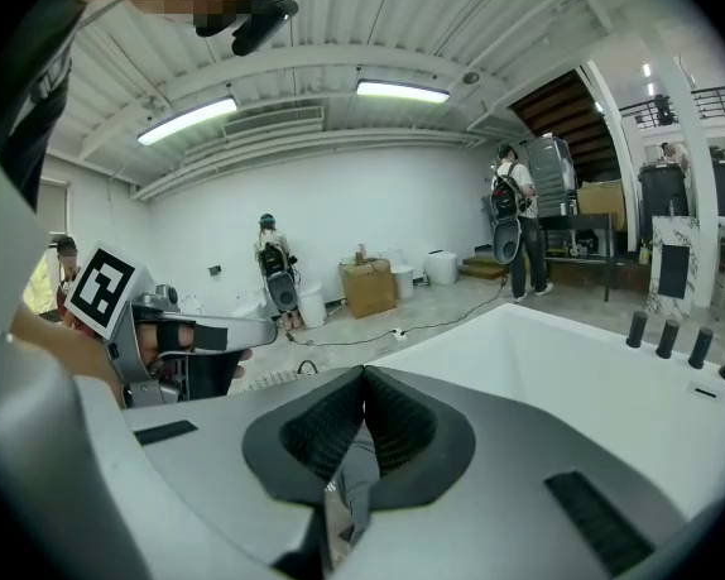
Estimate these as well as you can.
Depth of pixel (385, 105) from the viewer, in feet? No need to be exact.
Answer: 7 feet.
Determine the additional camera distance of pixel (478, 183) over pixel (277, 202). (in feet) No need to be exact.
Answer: 2 feet.
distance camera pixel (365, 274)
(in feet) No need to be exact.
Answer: 7 feet.
